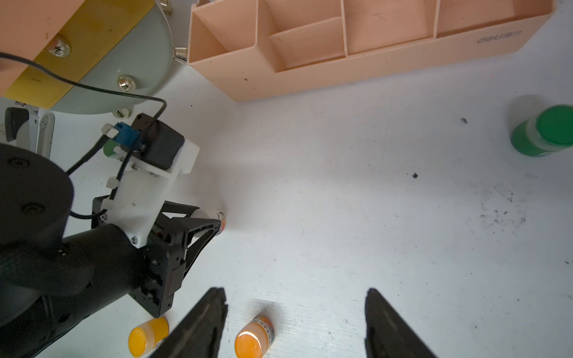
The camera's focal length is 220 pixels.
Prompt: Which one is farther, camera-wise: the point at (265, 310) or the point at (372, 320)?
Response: The point at (265, 310)

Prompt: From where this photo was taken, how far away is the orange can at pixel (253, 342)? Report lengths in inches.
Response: 9.1 inches

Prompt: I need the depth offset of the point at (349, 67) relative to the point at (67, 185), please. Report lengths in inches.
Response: 4.9 inches

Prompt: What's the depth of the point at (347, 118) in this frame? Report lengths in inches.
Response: 10.4 inches

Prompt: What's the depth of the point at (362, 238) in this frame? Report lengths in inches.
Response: 9.4 inches

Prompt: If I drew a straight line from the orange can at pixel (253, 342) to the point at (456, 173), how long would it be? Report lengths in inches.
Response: 10.3 inches

